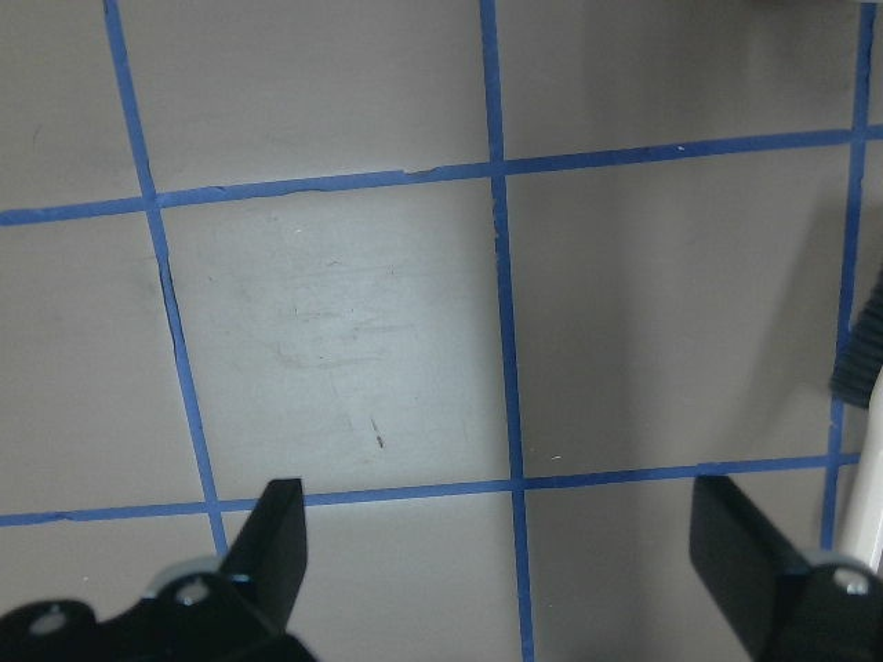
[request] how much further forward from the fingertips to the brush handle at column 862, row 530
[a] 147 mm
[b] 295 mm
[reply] b
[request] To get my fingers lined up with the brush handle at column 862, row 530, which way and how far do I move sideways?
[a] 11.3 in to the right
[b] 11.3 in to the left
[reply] a
